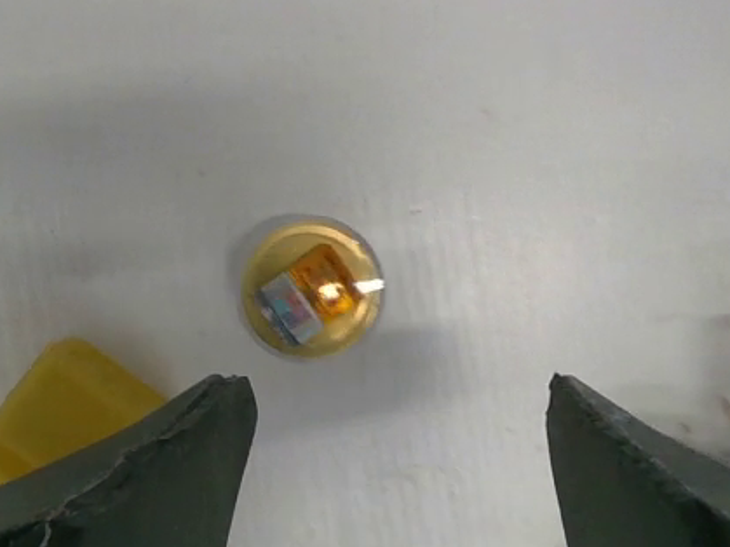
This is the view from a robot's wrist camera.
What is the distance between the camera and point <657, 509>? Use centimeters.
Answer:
That's 8 centimeters.
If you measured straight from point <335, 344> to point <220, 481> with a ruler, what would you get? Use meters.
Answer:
Approximately 0.06 meters.
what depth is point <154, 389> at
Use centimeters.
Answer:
19 centimeters, roughly.
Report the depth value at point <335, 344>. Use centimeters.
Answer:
Around 18 centimeters.
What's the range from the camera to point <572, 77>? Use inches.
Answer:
8 inches or so.
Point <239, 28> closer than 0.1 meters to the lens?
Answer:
no
